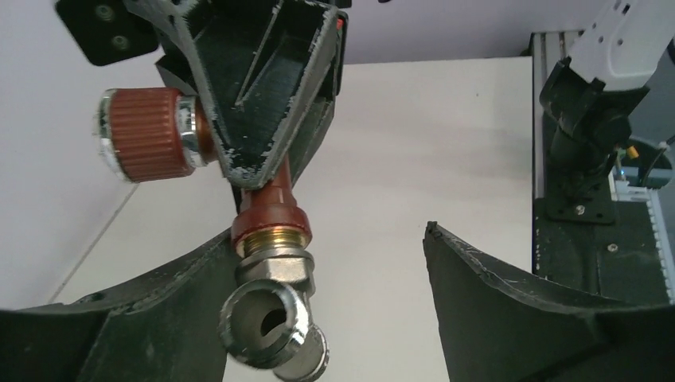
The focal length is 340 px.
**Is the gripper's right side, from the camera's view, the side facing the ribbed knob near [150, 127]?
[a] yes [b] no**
b

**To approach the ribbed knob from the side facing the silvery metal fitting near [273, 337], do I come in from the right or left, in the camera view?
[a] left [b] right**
b

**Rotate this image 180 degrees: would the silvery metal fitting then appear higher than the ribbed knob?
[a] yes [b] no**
a

